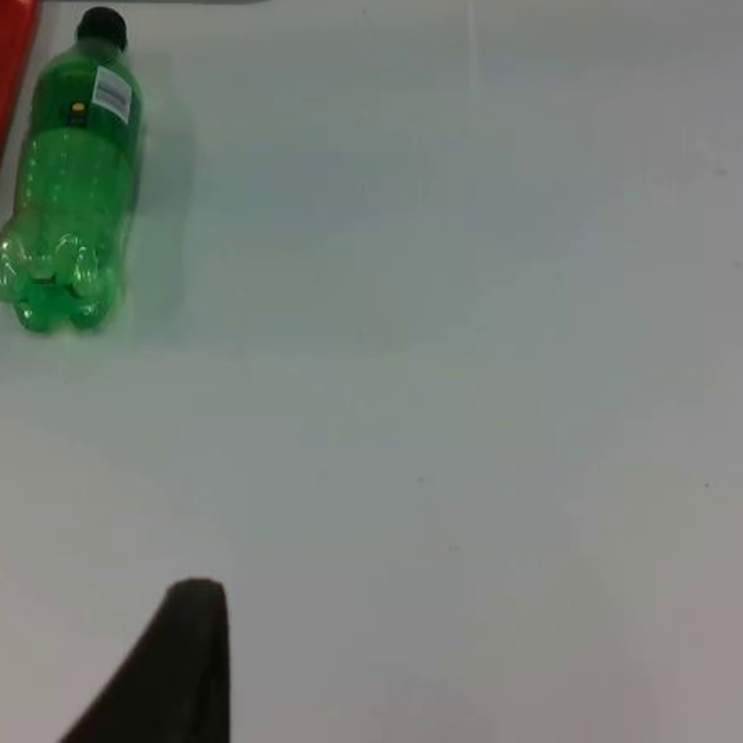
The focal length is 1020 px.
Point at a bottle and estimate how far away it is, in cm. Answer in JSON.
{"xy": [59, 259], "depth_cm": 48.8}
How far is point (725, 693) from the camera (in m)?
0.39
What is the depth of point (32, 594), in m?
0.42
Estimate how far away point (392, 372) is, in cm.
49.2
